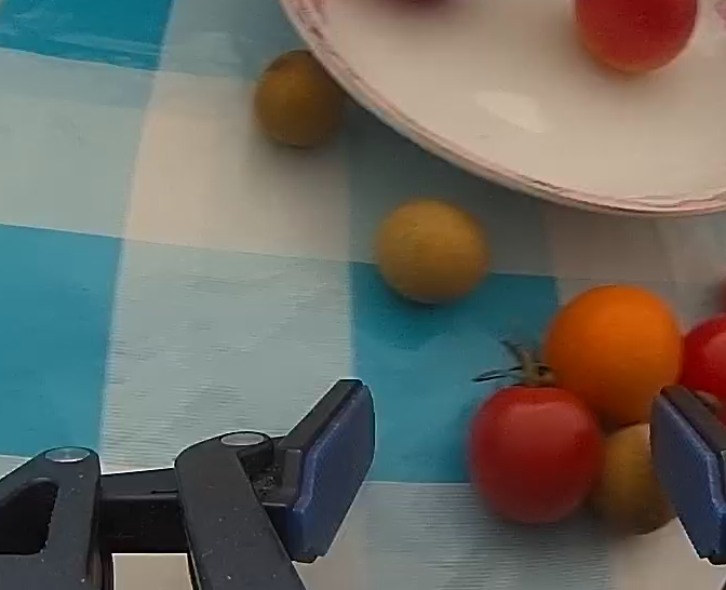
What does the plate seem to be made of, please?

The plate seems to be made of glazed ceramic.

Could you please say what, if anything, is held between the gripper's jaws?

The gripper does not appear to be holding anything.

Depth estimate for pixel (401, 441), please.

About 18.0 centimeters.

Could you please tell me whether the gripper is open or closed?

It is open.

